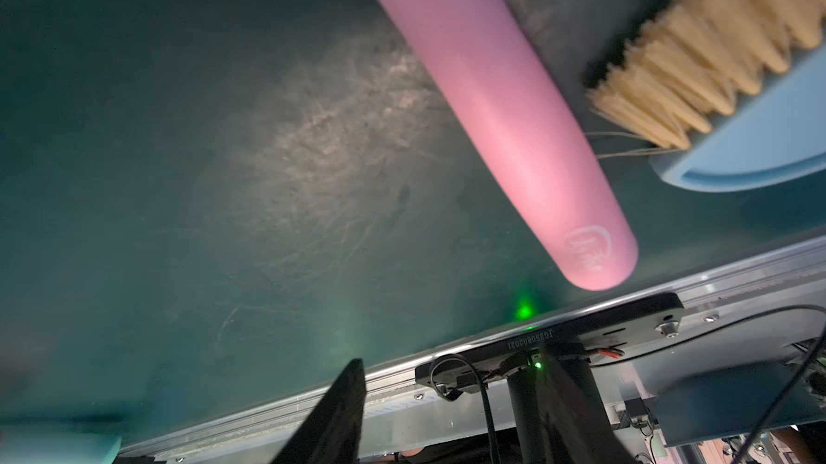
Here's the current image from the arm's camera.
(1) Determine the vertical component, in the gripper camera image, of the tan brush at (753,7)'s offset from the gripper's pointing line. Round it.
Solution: Up 0.09m.
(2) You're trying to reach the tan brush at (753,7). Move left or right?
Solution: Right.
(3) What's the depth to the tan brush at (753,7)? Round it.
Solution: ~0.07m.
